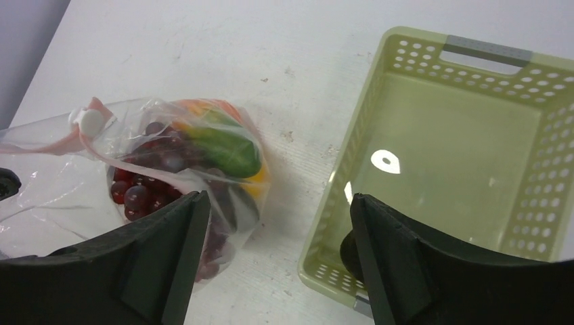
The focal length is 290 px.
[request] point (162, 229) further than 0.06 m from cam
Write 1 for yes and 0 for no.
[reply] 1
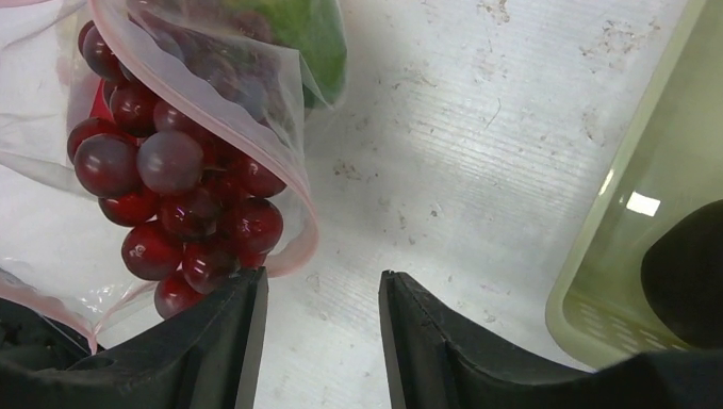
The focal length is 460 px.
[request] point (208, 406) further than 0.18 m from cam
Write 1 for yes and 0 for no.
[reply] 0
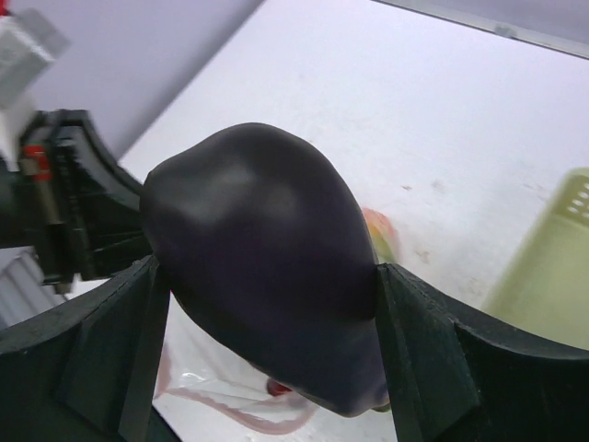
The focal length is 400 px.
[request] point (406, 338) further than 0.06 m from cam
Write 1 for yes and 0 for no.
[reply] 1
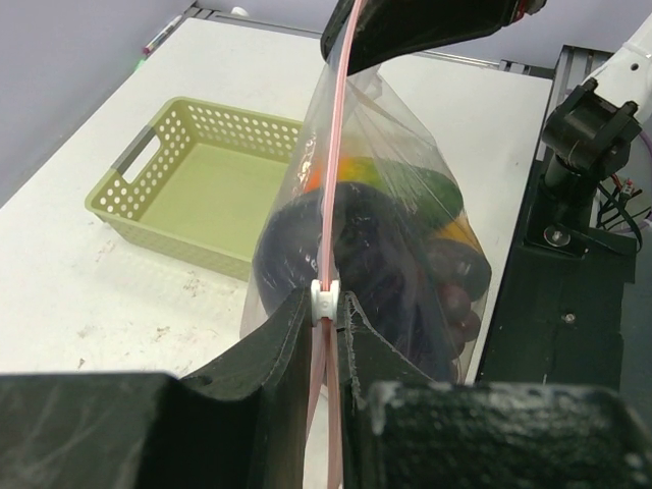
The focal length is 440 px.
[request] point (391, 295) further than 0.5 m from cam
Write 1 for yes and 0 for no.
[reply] 0
